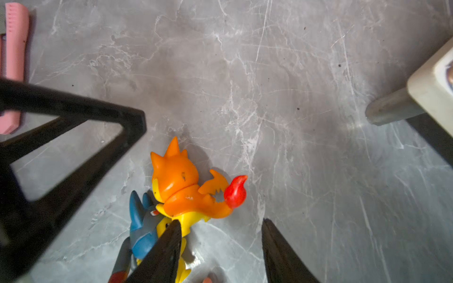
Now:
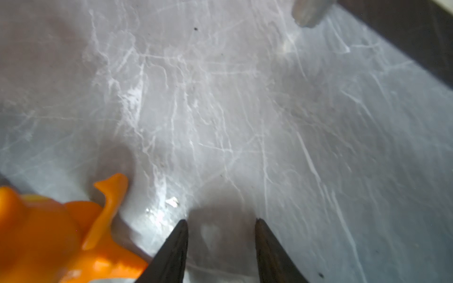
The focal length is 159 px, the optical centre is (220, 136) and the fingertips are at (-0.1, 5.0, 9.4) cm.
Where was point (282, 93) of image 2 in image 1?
[352, 166]
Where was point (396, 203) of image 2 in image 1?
[427, 266]
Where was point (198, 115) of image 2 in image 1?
[292, 167]
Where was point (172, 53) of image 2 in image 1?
[280, 121]
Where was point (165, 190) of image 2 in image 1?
[263, 213]
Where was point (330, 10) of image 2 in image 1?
[397, 120]
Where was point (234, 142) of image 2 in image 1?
[315, 192]
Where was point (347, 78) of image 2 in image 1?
[399, 166]
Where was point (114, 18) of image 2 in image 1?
[245, 89]
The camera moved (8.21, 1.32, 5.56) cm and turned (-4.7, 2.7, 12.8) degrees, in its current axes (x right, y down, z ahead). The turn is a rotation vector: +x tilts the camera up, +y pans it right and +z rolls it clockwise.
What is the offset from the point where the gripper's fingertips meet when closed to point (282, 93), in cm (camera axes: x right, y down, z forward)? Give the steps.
Match in image 1: (352, 166)
Lens distortion: small
Without the rotation = (352, 166) rotated by (4.7, -2.7, -12.8) degrees = (341, 124)
Parallax in x = 341 - 282 = 59 px
Pixels from centre = 341 - 220 = 121 px
Depth = (focal length × move right - pixels from centre × move ahead) / parallax = (159 × 8.21 - 121 × 5.56) / 59 = (1305.39 - 672.76) / 59 = 632.63 / 59 = 10.7 cm
Right of the camera = (x - centre x) × depth / focal length = (282 - 220) × 10.7 / 159 = 4.2 cm
Down from the camera = (y - centre y) × depth / focal length = (93 - 136) × 10.7 / 159 = -2.9 cm
Offset = (right, down, depth) - fingertips = (4.2, -2.9, 10.7) - (-0.1, 5.0, 9.4) = (4.3, -7.9, 1.3) cm
Would closing now pinch that exact spot? no
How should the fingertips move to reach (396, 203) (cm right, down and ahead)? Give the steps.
Match in image 1: (427, 266)
Lens distortion: small
Without the rotation = (427, 266) rotated by (4.7, -2.7, -12.8) degrees = (418, 197)
Parallax in x = 418 - 396 = 22 px
Pixels from centre = 418 - 220 = 198 px
Depth = (focal length × move right - pixels from centre × move ahead) / parallax = (159 × 8.21 - 198 × 5.56) / 22 = (1305.39 - 1100.88) / 22 = 204.51 / 22 = 9.3 cm
Right of the camera ≈ 10.3 cm
Down from the camera ≈ 3.7 cm
Offset = (right, down, depth) - fingertips = (10.3, 3.7, 9.3) - (-0.1, 5.0, 9.4) = (10.4, -1.3, -0.1) cm
Would closing now pinch that exact spot? no
